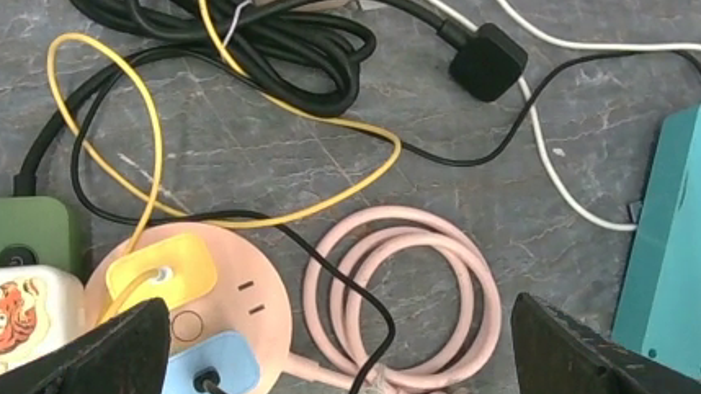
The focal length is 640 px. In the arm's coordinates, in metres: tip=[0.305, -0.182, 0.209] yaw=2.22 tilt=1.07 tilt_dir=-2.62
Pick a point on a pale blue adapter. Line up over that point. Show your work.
Pale blue adapter: at (674, 304)
Where the gripper would land: (265, 332)
Error right in the picture ≈ 0.226 m
Error up in the picture ≈ 0.017 m
Picture right, in the arm's axes = (cos(yaw), sin(yaw)) = (cos(2.22), sin(2.22)) = (-0.605, 0.797)
Picture up, in the arm's axes = (-sin(yaw), cos(yaw)) = (-0.797, -0.605)
Move = error right * picture right + error up * picture up = 0.226 * (-0.605, 0.797) + 0.017 * (-0.797, -0.605) = (-0.150, 0.170) m
Target = tip + move = (0.305, -0.182) + (-0.150, 0.170) = (0.155, -0.012) m
Length of the move = sqrt((-0.150)^2 + 0.170^2) = 0.227 m
Already lined up (within 0.02 m)? 0.227 >= 0.02, so no
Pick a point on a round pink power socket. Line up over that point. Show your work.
Round pink power socket: at (249, 304)
Where the gripper would land: (265, 332)
Error right in the picture ≈ -0.008 m
Error up in the picture ≈ 0.014 m
Picture right, in the arm's axes = (cos(yaw), sin(yaw)) = (cos(2.22), sin(2.22)) = (-0.605, 0.797)
Picture up, in the arm's axes = (-sin(yaw), cos(yaw)) = (-0.797, -0.605)
Move = error right * picture right + error up * picture up = -0.008 * (-0.605, 0.797) + 0.014 * (-0.797, -0.605) = (-0.006, -0.015) m
Target = tip + move = (0.305, -0.182) + (-0.006, -0.015) = (0.299, -0.197) m
Length of the move = sqrt((-0.006)^2 + (-0.015)^2) = 0.016 m
Already lined up (within 0.02 m)? 0.016 < 0.02, so yes
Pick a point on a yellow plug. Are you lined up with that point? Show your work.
Yellow plug: at (183, 264)
Where the gripper would land: (265, 332)
Error right in the picture ≈ -0.039 m
Error up in the picture ≈ 0.027 m
Picture right, in the arm's axes = (cos(yaw), sin(yaw)) = (cos(2.22), sin(2.22)) = (-0.605, 0.797)
Picture up, in the arm's axes = (-sin(yaw), cos(yaw)) = (-0.797, -0.605)
Move = error right * picture right + error up * picture up = -0.039 * (-0.605, 0.797) + 0.027 * (-0.797, -0.605) = (0.002, -0.047) m
Target = tip + move = (0.305, -0.182) + (0.002, -0.047) = (0.307, -0.229) m
Length of the move = sqrt(0.002^2 + (-0.047)^2) = 0.047 m
Lined up (within 0.02 m)? 0.047 >= 0.02, so no
